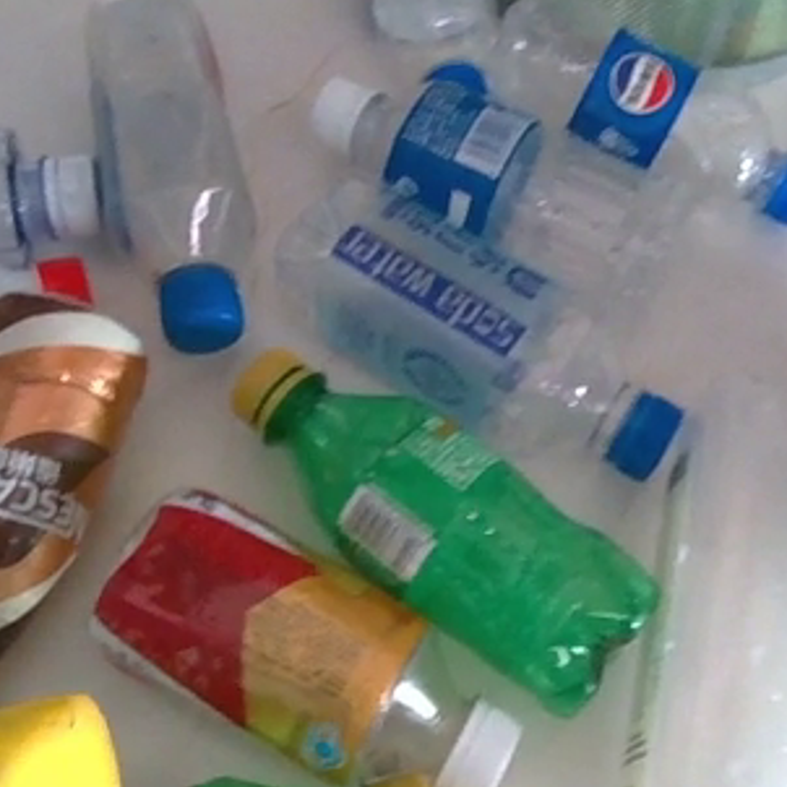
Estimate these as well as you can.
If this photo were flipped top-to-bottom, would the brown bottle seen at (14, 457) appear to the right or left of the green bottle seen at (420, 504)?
left

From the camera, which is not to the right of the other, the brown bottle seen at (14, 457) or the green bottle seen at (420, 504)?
the brown bottle

